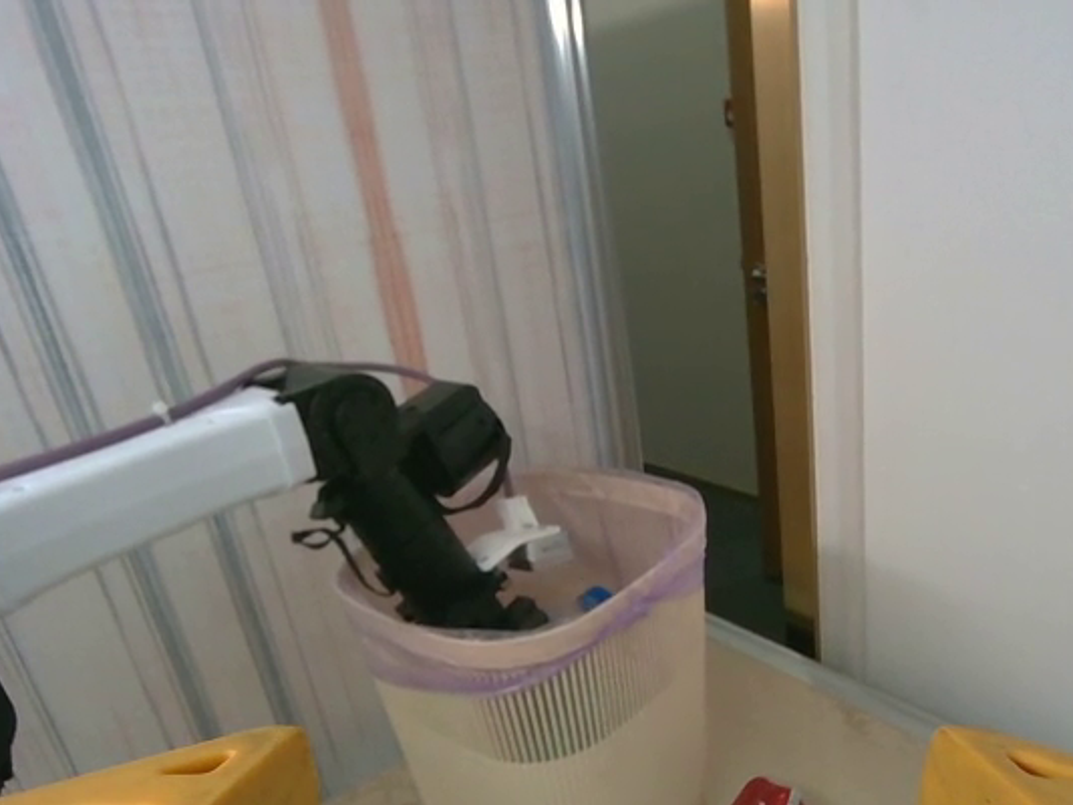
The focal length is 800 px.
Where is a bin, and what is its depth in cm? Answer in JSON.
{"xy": [558, 787], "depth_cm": 53.8}
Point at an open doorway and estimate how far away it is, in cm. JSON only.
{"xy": [677, 302], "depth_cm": 290.3}
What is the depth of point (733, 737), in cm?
80.9
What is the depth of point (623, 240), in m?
3.013
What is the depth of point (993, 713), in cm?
82.1
